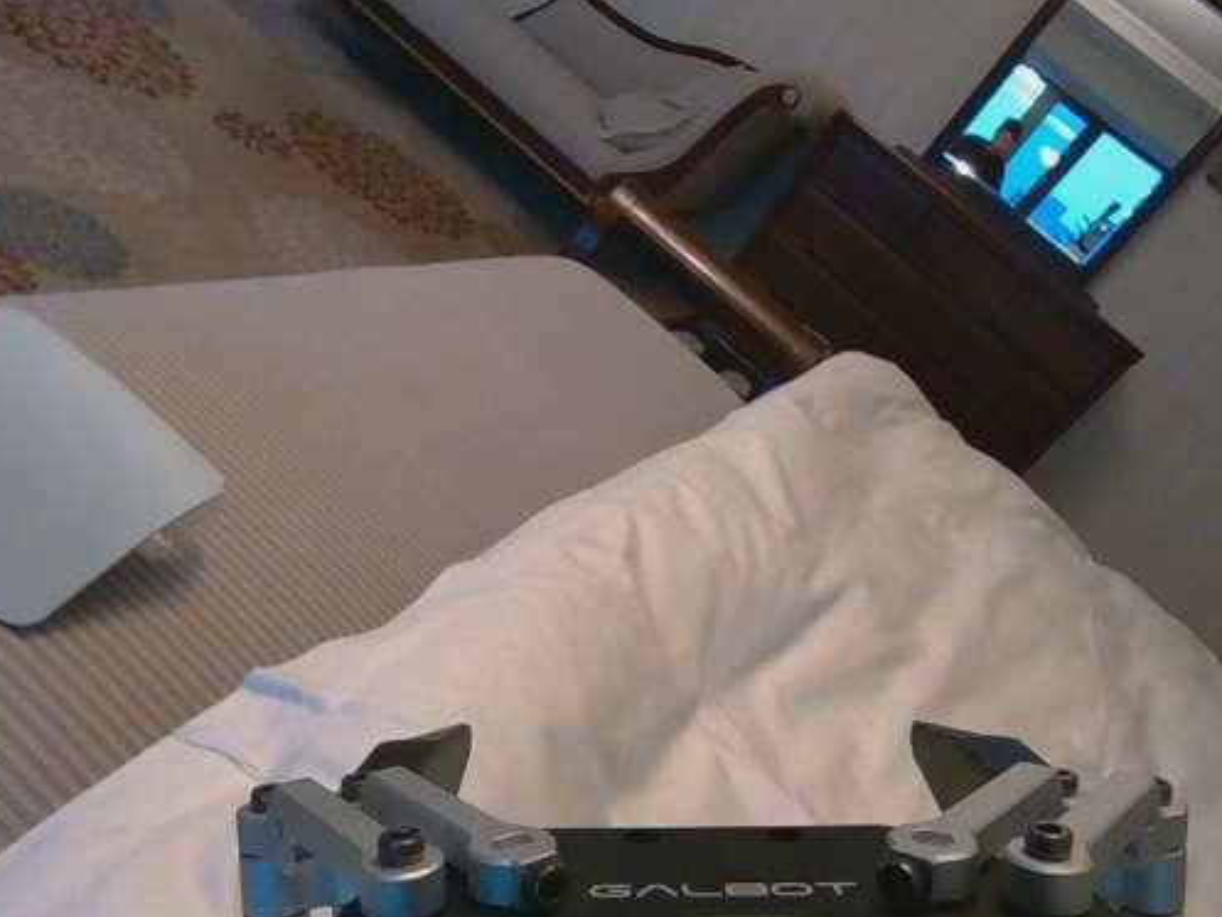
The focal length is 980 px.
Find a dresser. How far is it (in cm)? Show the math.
Pixel: (896, 261)
Edge pixels: (791, 187), (1093, 399)
Span in the image = sqrt((1093 - 791)^2 + (399 - 187)^2) = 369 px
Real span: about 109.2 cm
Depth = focal length * real span / span in the image = 980 * 109.2 / 369 = 290.0 cm
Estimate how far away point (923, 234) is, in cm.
286.0
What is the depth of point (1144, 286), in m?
3.11
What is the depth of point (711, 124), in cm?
273.8
